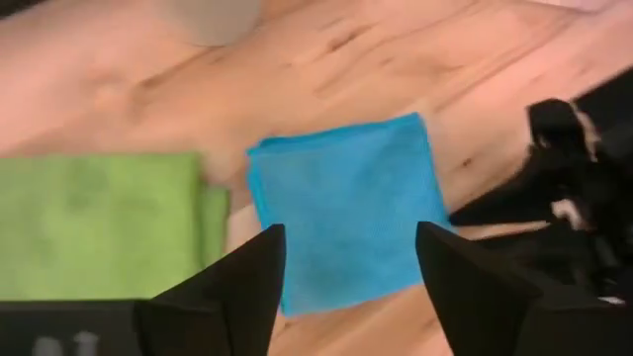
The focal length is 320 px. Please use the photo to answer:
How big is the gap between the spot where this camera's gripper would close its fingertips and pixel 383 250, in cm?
15.6

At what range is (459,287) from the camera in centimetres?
7.6

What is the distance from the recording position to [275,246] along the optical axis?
0.284ft

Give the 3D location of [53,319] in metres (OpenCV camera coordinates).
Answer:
(-0.029, 0.015, 0.035)

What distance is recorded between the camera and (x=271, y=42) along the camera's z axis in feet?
0.926

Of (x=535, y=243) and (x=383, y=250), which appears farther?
(x=383, y=250)

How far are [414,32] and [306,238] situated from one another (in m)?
0.220

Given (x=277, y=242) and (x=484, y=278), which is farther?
(x=277, y=242)

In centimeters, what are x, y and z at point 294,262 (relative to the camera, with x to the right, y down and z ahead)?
(-1.9, 6.2, 24.3)

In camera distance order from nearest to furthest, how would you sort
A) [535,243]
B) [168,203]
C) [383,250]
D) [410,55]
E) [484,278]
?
[484,278]
[535,243]
[168,203]
[383,250]
[410,55]

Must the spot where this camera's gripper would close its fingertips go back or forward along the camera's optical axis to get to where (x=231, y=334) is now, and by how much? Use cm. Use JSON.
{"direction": "back", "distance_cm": 5.2}

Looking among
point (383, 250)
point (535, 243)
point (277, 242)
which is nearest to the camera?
point (277, 242)

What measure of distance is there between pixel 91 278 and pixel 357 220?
0.639ft

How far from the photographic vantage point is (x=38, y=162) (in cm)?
24.0

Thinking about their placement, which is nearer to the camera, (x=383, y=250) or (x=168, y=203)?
(x=168, y=203)

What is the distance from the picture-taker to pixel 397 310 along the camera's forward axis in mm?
266

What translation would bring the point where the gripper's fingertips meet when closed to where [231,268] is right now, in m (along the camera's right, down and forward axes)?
(-0.030, 0.000, -0.038)

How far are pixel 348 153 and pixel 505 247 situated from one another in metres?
0.129

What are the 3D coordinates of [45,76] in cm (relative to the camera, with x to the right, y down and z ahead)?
(-21.8, -8.3, 25.2)

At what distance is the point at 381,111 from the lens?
0.288 metres

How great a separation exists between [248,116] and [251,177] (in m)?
0.056

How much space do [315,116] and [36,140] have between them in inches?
8.62

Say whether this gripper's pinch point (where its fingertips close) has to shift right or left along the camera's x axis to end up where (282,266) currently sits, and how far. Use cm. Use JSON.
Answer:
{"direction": "left", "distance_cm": 2.1}

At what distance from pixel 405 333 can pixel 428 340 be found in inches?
0.86

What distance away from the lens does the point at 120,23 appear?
26.6 centimetres

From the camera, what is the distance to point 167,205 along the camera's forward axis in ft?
0.755

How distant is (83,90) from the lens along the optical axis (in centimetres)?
25.4
